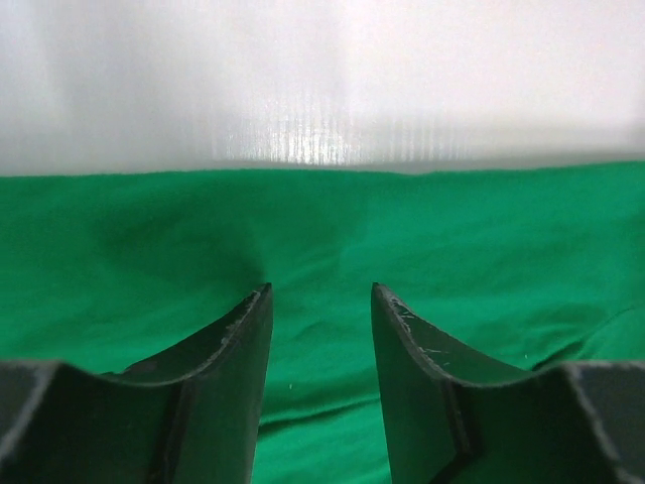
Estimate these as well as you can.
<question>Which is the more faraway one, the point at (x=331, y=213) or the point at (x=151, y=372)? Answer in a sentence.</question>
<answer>Depth comparison of the point at (x=331, y=213) and the point at (x=151, y=372): the farther is the point at (x=331, y=213).</answer>
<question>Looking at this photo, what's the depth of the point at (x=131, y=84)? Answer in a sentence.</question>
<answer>In this image, the depth of the point at (x=131, y=84) is roughly 112 mm.</answer>
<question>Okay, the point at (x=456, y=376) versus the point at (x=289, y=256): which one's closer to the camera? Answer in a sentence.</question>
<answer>Of the point at (x=289, y=256) and the point at (x=456, y=376), the one nearer the lens is the point at (x=456, y=376).</answer>
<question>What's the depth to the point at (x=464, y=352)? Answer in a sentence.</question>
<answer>From the viewpoint of this photo, the point at (x=464, y=352) is 82 mm away.</answer>
